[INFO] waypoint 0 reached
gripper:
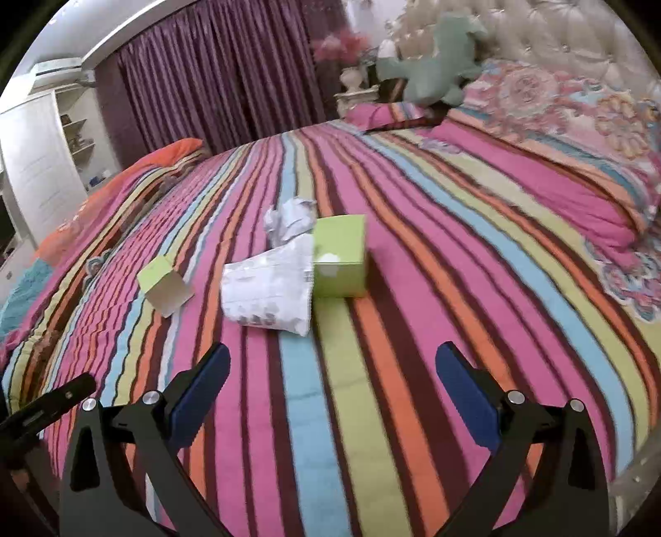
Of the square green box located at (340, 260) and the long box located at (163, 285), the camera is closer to the square green box.
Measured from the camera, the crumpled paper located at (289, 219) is 29 centimeters away.
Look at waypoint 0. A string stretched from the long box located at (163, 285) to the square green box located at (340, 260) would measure 23 centimeters.
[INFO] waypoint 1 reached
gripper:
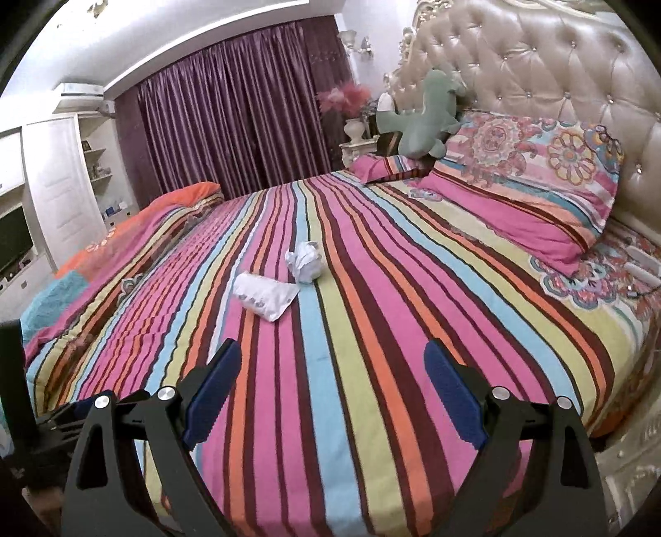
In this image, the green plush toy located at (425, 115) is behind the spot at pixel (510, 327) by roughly 52 centimeters.
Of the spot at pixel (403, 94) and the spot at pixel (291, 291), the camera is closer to the spot at pixel (291, 291).
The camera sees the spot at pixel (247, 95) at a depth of 216 centimeters.
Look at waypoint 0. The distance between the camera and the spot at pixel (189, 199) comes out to 66 centimeters.
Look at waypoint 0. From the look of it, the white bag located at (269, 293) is 22 centimeters from the camera.
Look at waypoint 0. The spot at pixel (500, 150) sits 42 centimeters from the camera.
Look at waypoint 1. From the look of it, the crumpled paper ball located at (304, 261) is 43 centimeters from the camera.
